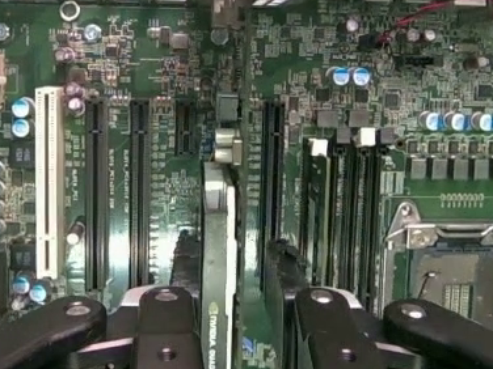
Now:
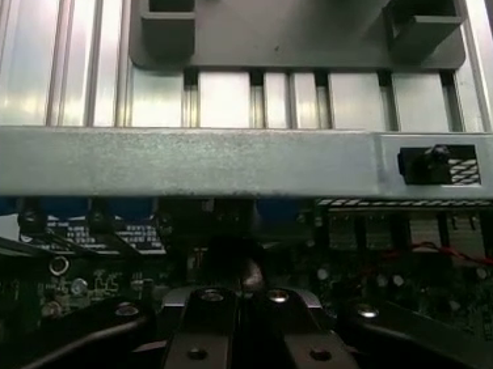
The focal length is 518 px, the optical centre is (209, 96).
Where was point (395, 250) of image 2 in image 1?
[433, 3]
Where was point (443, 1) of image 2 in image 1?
out of view
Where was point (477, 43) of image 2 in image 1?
out of view
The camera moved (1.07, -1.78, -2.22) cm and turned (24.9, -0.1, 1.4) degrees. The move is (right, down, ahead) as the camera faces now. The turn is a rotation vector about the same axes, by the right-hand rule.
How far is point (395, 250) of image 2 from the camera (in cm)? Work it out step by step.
Same point in image 1: (433, 3)
Lens distortion: small
Corrected for the turn = (433, 3) rotated by (-24.9, 0.1, -1.4) degrees = (438, 226)
Parallax in x = 438 - 395 = 43 px
Pixels from centre = 438 - 209 = 229 px
Depth = (focal length * move right - pixels from centre * move ahead) / parallax = (518 * 1.07 - 229 * (-2.22)) / 43 = (554.26 - (-508.38)) / 43 = 1062.64 / 43 = 24.7 cm
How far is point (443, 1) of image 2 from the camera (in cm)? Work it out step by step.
Same point in image 1: out of view, so can't triangulate
Estimated depth: about 29.5 cm
